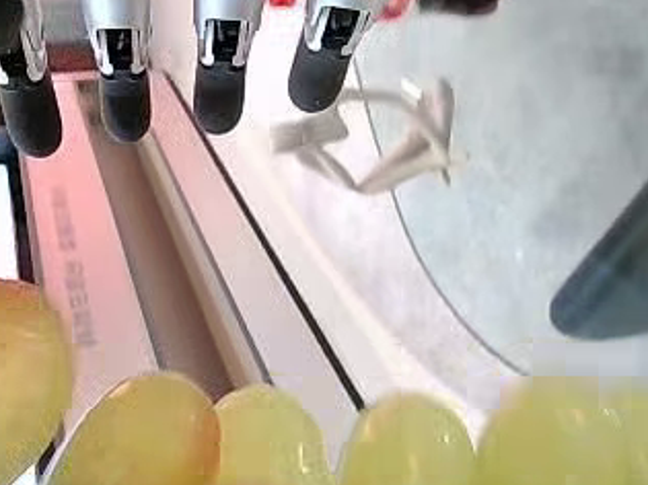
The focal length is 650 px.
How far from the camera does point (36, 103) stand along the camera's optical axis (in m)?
0.184

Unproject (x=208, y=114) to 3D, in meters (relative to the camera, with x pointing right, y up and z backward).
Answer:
(-0.035, 0.039, -0.199)

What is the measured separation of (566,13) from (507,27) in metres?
0.066

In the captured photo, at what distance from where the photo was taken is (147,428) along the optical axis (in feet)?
0.243

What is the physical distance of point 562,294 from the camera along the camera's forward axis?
67.6 cm

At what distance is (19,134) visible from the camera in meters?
0.189

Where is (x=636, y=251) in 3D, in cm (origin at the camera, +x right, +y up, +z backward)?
(24.7, -1.0, -60.9)

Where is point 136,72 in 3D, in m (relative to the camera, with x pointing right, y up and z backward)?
(-0.055, 0.050, -0.189)

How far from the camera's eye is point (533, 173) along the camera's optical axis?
2.359 ft

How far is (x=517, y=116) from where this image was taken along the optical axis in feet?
2.376

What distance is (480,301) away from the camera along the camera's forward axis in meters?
0.798

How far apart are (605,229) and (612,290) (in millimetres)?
62

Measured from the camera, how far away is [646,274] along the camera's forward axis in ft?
2.008

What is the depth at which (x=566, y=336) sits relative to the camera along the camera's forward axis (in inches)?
27.02

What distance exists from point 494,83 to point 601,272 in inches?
8.95

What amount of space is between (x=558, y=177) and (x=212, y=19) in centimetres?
60.6
